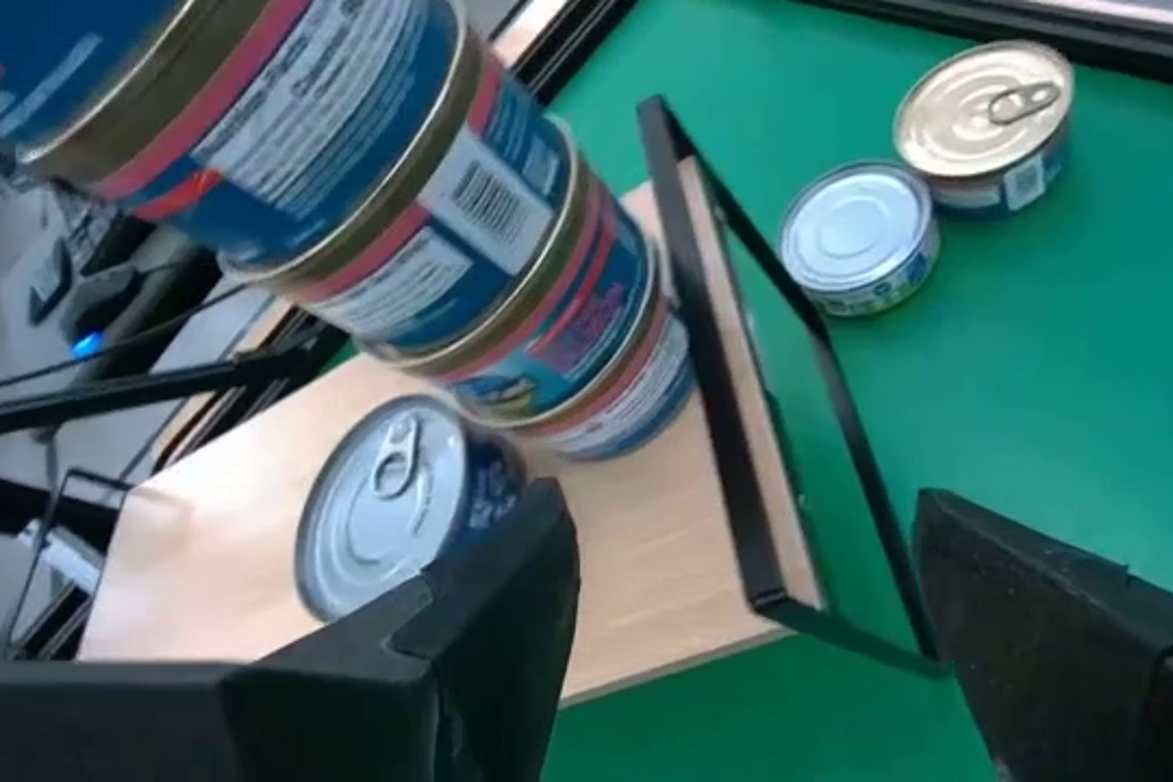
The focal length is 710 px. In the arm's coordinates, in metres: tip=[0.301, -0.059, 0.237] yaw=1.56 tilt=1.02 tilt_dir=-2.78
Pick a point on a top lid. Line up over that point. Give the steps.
Top lid: at (856, 220)
Where the gripper would land: (1009, 713)
Offset right in the image: about -0.016 m
Offset up in the image: about 0.246 m
Image right, in the arm's axes = (cos(yaw), sin(yaw)) = (cos(1.56), sin(1.56)) = (0.011, 1.000)
Image up, in the arm's axes = (-sin(yaw), cos(yaw)) = (-1.000, 0.011)
Move = offset right * image right + offset up * image up = -0.016 * (0.011, 1.000) + 0.246 * (-1.000, 0.011) = (-0.246, -0.013) m
New position = tip + move = (0.301, -0.059) + (-0.246, -0.013) = (0.055, -0.072) m
Length of the move = sqrt((-0.246)^2 + (-0.013)^2) = 0.246 m
Lined up before the move (within 0.02 m)? 0.246 >= 0.02, so no
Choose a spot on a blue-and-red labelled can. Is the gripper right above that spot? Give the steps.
Blue-and-red labelled can: at (982, 137)
Where the gripper would land: (1009, 713)
Offset right in the image: about 0.056 m (measured parallel to the ground, though from here the point appears left of the landing spot)
Offset up in the image: about 0.261 m
Image right, in the arm's axes = (cos(yaw), sin(yaw)) = (cos(1.56), sin(1.56)) = (0.011, 1.000)
Image up, in the arm's axes = (-sin(yaw), cos(yaw)) = (-1.000, 0.011)
Move = offset right * image right + offset up * image up = 0.056 * (0.011, 1.000) + 0.261 * (-1.000, 0.011) = (-0.260, 0.059) m
New position = tip + move = (0.301, -0.059) + (-0.260, 0.059) = (0.041, 0.000) m
Length of the move = sqrt((-0.260)^2 + 0.059^2) = 0.267 m
Lined up (within 0.02 m)? 0.267 >= 0.02, so no
